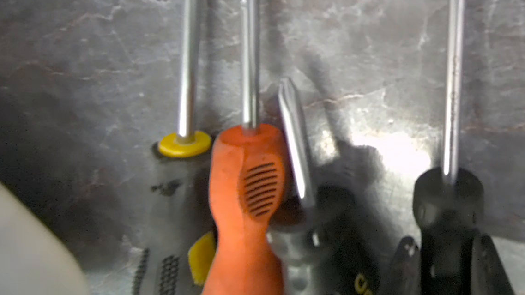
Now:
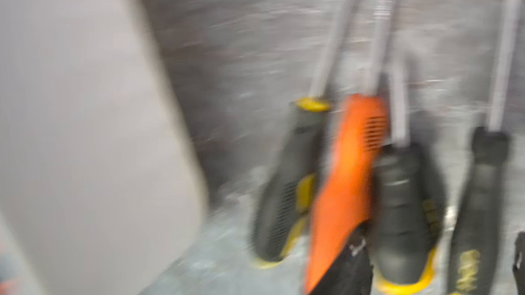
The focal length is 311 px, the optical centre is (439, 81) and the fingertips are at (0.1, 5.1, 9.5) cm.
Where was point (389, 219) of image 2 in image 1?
out of view
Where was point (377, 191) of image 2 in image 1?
[281, 274]
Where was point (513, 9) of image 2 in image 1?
out of view
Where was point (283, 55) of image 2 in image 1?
[142, 71]
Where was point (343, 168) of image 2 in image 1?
[229, 242]
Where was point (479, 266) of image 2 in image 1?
out of view
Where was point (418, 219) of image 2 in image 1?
out of view
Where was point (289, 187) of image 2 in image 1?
[169, 263]
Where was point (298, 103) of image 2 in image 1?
[161, 145]
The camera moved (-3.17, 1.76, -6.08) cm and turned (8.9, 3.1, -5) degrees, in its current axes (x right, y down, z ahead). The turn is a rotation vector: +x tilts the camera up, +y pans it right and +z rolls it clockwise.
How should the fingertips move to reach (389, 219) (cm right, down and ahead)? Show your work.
In image 1: out of view, so can't triangulate
Estimated depth ~ 14.0 cm
Right of the camera ~ -2.3 cm
Down from the camera ~ 5.8 cm
Offset = (right, down, depth) - fingertips = (-2.3, 5.8, 14.0) - (0.1, 5.1, 9.5) = (-2.4, 0.7, 4.5) cm
Would closing now pinch that exact spot? no
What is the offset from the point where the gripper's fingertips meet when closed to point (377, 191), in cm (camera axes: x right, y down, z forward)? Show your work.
In image 1: (281, 274)
Lens distortion: small
With the camera's turn undone = (281, 274) rotated by (-8.9, -3.1, 5) degrees = (217, 339)
Parallax in x = 217 - 377 = -160 px
Pixels from centre = 217 - 439 = -222 px
Depth = (focal length * move right - pixels from centre * move ahead) / parallax = (311 * (-3.17) - (-222) * (-6.08)) / (-160) = (-985.87 - 1349.76) / (-160) = -2335.63 / (-160) = 14.6 cm
Right of the camera ~ -2.9 cm
Down from the camera ~ 4.8 cm
Offset = (right, down, depth) - fingertips = (-2.9, 4.8, 14.6) - (0.1, 5.1, 9.5) = (-3.0, -0.3, 5.1) cm
Would closing now pinch that exact spot? no
